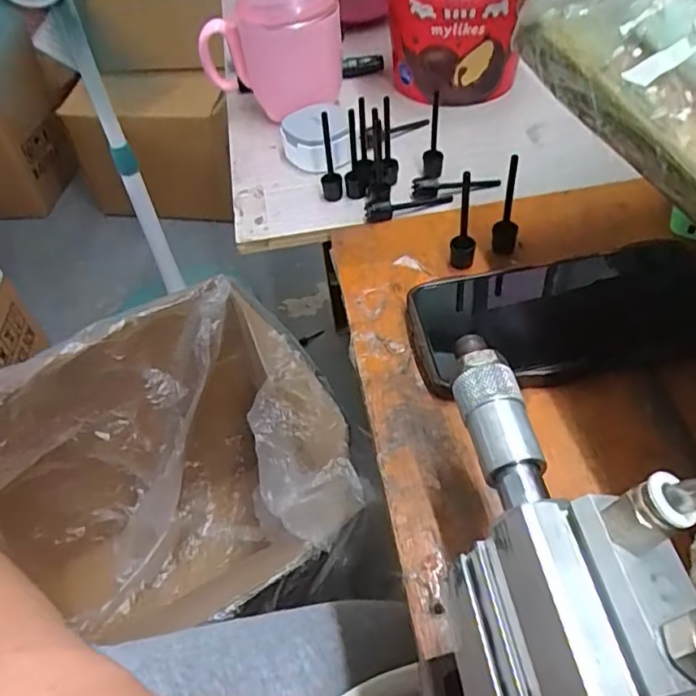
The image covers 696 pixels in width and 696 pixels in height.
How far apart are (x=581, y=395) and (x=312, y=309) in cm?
107.5

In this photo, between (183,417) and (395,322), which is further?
(183,417)

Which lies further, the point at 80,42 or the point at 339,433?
the point at 80,42

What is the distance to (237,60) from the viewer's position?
0.534 meters

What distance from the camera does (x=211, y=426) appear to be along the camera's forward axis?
3.073 ft

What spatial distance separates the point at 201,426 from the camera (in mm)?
937

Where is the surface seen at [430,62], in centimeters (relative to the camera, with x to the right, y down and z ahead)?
(6.6, -22.8, 48.0)

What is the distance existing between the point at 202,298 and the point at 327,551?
0.370 m

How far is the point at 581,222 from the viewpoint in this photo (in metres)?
0.385

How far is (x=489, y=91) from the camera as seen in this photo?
1.644 ft

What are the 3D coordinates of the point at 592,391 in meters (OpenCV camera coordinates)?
(0.122, 0.022, 0.300)

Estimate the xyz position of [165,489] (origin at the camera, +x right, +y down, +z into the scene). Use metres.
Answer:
(-0.294, 0.227, 0.962)

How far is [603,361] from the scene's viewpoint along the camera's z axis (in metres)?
0.300

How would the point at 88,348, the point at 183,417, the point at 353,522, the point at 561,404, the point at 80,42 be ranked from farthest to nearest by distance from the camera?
1. the point at 80,42
2. the point at 183,417
3. the point at 88,348
4. the point at 353,522
5. the point at 561,404

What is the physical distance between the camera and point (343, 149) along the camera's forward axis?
445 mm

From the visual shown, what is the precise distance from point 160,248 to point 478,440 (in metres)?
1.243

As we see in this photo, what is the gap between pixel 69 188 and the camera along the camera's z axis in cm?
175.0

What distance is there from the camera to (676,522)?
149 mm

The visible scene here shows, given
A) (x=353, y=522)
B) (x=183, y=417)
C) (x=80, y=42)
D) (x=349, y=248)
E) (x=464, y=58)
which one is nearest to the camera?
(x=349, y=248)

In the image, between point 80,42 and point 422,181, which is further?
point 80,42

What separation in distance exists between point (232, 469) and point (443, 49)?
0.707 meters

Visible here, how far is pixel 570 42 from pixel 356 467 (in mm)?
426

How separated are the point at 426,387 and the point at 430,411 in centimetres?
1.4
